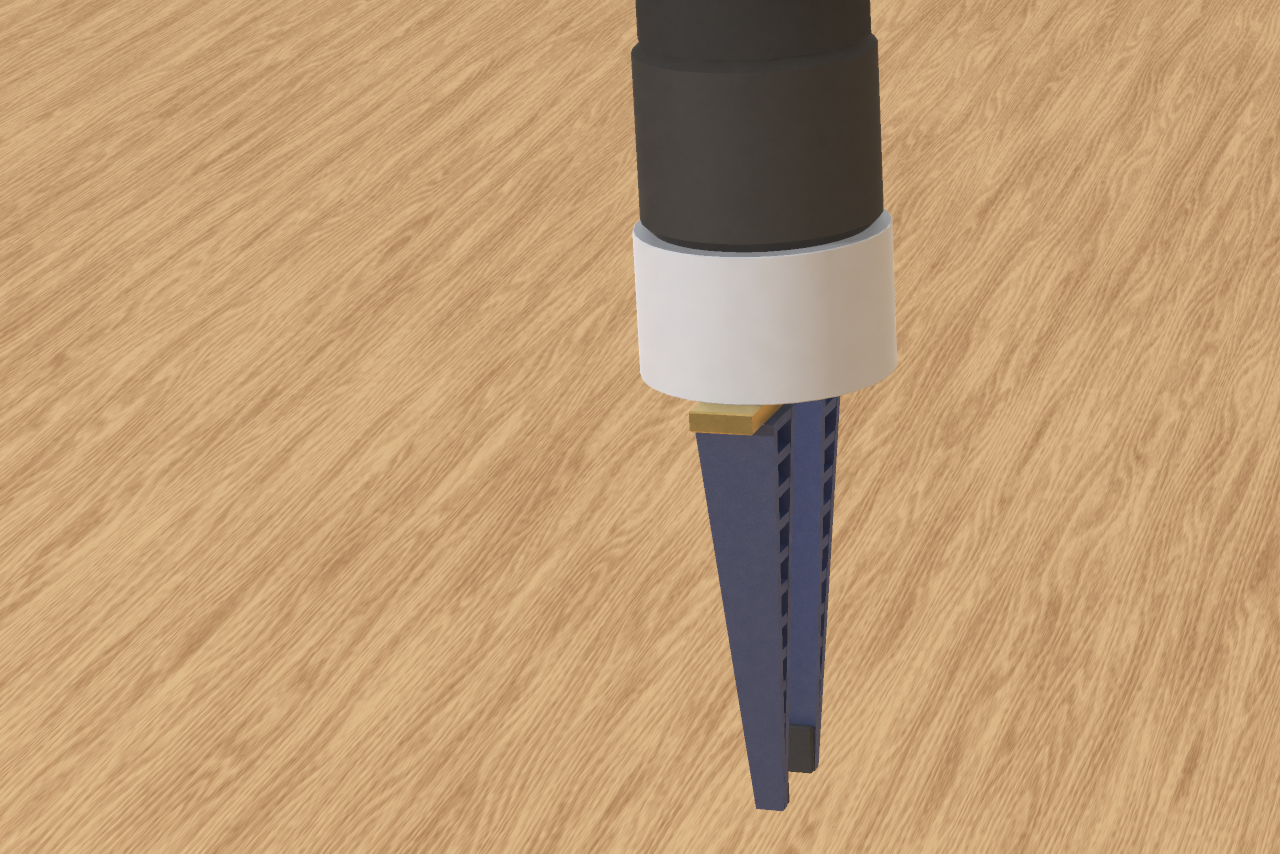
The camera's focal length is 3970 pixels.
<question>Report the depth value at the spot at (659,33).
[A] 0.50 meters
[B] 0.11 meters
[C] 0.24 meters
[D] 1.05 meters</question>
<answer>D</answer>
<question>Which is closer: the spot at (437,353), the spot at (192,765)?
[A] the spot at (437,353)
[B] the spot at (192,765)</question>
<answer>B</answer>
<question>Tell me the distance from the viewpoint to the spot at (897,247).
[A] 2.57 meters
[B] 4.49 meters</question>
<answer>A</answer>
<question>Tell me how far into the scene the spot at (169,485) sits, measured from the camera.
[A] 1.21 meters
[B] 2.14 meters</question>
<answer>B</answer>
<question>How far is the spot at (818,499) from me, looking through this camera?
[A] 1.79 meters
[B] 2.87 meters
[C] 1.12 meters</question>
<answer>C</answer>
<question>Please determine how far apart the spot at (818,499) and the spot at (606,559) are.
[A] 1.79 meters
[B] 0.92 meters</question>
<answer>B</answer>
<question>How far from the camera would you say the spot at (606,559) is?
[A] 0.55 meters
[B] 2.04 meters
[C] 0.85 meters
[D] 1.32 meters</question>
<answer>B</answer>
